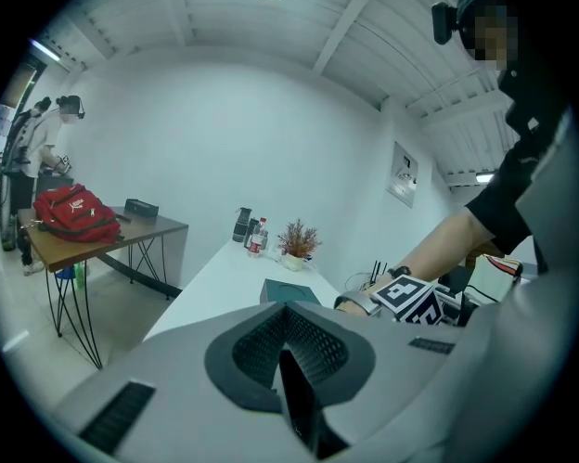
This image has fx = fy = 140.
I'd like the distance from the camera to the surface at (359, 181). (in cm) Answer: 152.0 cm
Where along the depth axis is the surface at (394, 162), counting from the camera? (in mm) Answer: 1319 mm
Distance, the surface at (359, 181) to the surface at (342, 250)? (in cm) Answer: 86.8 cm
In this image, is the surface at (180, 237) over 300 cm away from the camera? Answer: no
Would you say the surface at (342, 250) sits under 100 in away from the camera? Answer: yes
